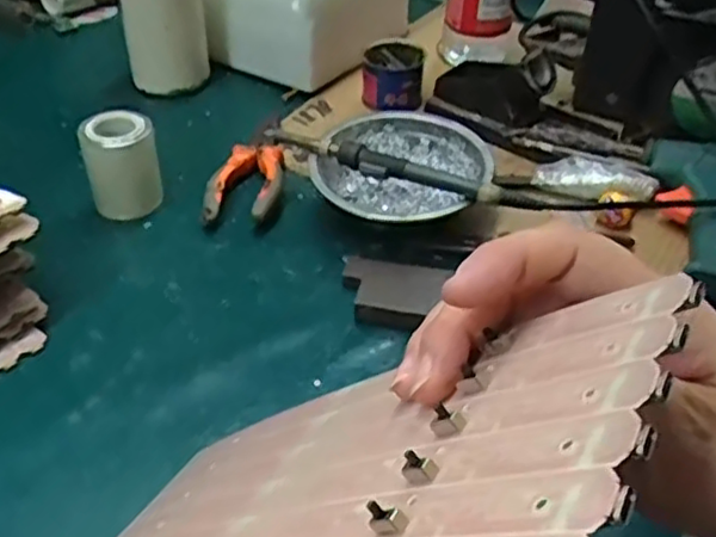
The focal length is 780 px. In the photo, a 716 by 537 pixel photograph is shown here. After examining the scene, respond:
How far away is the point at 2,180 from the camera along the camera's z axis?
1.924ft

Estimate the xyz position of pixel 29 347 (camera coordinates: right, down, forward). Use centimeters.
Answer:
(-19.3, 4.7, 46.1)

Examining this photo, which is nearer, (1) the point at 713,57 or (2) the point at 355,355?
(2) the point at 355,355

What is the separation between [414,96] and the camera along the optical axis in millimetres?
667

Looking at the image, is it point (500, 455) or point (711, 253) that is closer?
point (500, 455)

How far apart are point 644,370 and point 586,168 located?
41.4cm

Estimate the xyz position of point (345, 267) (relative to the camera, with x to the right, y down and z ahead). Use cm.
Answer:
(-0.8, 0.0, 51.6)

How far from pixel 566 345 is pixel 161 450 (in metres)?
0.266

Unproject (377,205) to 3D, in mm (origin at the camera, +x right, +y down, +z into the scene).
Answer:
(14, -45, 565)

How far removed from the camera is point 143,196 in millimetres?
560

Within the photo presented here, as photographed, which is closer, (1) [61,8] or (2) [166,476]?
(2) [166,476]

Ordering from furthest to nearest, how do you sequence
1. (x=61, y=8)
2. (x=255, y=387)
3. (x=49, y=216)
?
(x=61, y=8) → (x=49, y=216) → (x=255, y=387)

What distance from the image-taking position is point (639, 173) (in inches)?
22.33

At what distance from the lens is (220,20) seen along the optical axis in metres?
0.700

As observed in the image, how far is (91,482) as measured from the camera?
39.7 cm

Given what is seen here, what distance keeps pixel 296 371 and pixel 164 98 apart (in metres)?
0.341

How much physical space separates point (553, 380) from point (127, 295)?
36.3 centimetres

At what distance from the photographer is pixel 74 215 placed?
0.563 metres

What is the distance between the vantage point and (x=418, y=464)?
0.201m

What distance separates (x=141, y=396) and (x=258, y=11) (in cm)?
37.3

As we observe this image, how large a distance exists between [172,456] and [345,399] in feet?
0.491

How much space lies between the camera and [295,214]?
571 millimetres

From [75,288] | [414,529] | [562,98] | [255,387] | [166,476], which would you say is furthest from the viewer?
[562,98]
